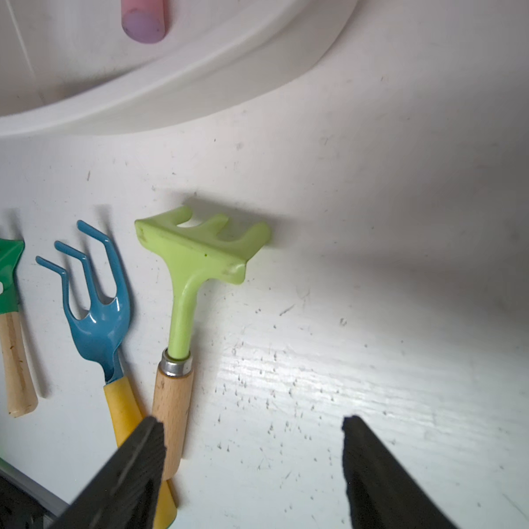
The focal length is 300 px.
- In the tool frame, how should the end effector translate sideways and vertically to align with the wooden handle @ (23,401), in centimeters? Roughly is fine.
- Left 20 cm, down 14 cm.
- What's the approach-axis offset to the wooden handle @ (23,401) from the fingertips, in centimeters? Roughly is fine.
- 12 cm.
